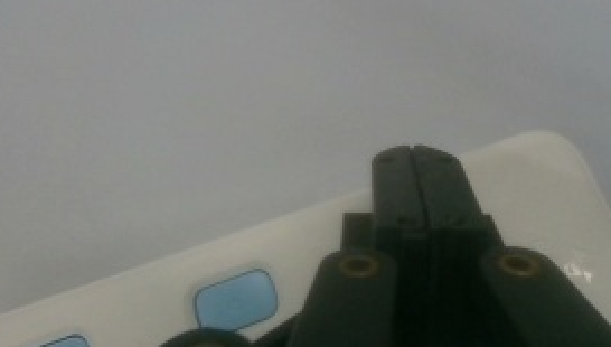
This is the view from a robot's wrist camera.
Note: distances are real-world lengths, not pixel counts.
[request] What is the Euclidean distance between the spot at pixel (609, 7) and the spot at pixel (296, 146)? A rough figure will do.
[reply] 12 centimetres
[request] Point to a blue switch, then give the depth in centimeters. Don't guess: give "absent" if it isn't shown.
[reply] (236, 298), 12 centimetres
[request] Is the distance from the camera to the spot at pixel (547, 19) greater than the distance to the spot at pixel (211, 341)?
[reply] yep
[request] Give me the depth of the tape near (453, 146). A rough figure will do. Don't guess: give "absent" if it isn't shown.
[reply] absent
